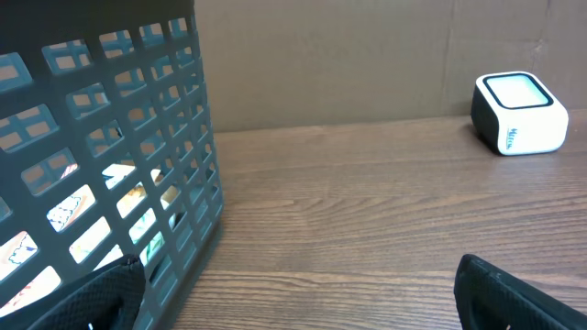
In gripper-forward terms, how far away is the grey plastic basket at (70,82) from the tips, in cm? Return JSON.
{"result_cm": 8.3}
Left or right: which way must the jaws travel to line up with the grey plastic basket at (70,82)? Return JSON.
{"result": "left"}
